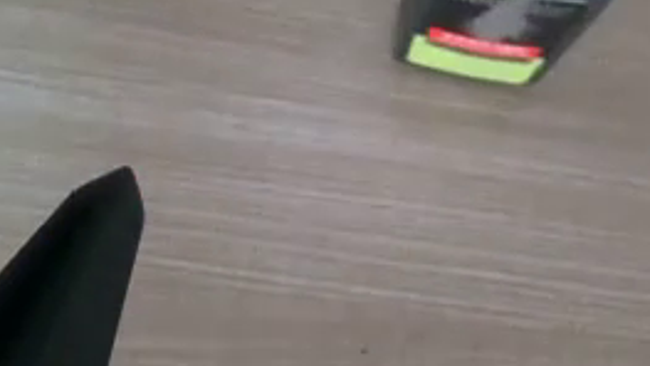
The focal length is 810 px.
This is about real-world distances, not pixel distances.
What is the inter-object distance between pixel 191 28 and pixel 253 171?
0.222ft

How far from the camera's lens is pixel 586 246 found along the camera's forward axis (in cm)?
34.8

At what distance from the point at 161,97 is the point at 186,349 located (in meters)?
0.105

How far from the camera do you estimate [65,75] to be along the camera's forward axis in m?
0.347

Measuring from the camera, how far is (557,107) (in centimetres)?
35.6

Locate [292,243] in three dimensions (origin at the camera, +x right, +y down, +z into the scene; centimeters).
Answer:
(-1.2, 2.5, 33.7)

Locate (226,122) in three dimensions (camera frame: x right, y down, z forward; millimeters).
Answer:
(-41, -25, 346)

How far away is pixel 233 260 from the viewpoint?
335mm

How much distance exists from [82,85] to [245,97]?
6.7 cm

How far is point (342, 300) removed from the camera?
33.4cm

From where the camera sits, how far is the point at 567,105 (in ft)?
1.171

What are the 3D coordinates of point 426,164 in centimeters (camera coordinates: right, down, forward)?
(4.5, -0.8, 34.7)

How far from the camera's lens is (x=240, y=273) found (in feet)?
1.095

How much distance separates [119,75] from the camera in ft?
1.141

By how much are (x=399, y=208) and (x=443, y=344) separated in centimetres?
6.1

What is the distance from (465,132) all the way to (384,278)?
0.073 m

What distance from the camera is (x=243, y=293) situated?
1.091 feet

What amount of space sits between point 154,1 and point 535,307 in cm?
21.0
